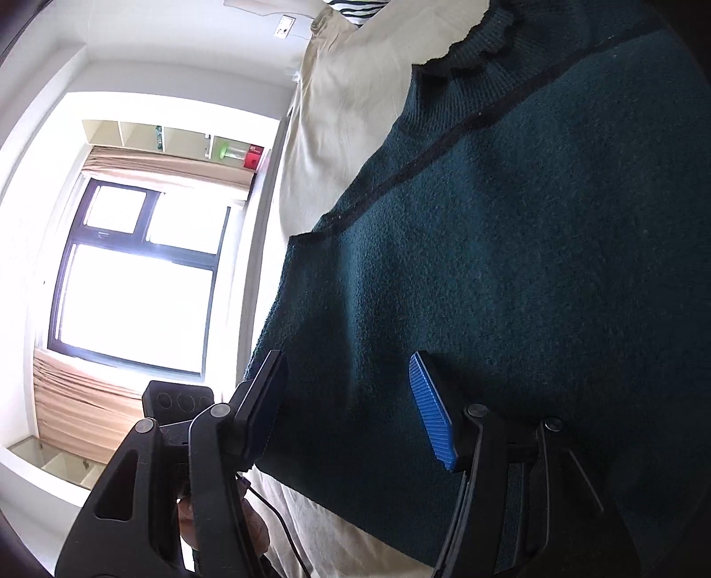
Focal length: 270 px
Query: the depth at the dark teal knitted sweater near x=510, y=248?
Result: 0.10 meters
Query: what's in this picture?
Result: a dark teal knitted garment laid out on a cream-coloured sheet, with black gripper fingers reaching over it and a bright window off to the left.
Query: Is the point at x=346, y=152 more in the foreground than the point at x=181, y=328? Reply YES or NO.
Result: YES
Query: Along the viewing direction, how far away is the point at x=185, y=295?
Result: 1.99 meters
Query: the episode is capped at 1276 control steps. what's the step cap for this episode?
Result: 1276 control steps
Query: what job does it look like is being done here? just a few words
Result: handling laundry, maybe folding a garment
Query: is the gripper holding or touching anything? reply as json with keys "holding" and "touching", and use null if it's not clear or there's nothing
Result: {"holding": null, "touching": null}
